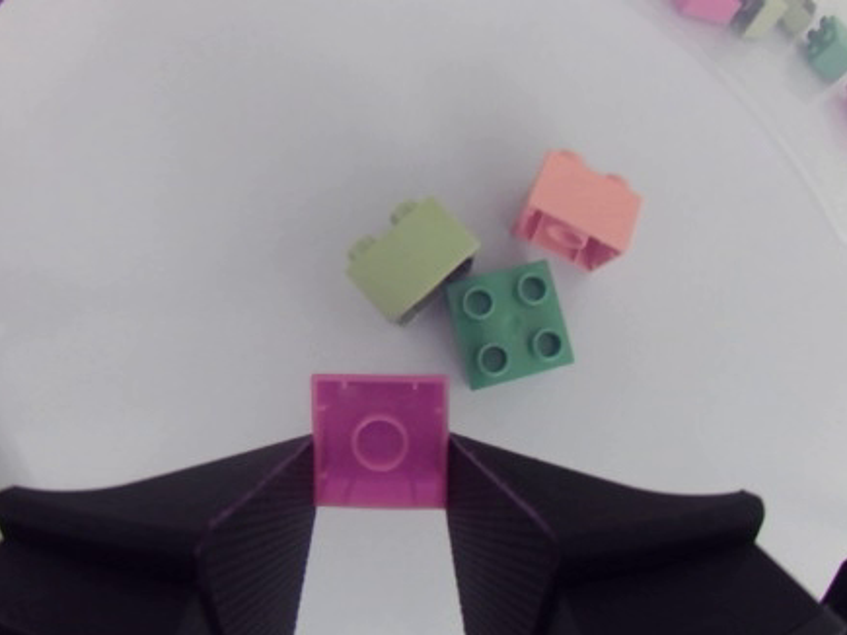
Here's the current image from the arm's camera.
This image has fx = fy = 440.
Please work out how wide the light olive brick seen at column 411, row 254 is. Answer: 0.021 meters
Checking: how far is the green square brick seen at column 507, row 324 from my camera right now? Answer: 0.121 meters
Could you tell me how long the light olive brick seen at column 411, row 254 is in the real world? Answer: 0.031 meters
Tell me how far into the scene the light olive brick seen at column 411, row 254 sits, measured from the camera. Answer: 0.113 meters
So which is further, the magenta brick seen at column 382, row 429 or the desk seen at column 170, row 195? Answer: The desk
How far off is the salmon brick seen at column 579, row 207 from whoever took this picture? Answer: 0.109 meters
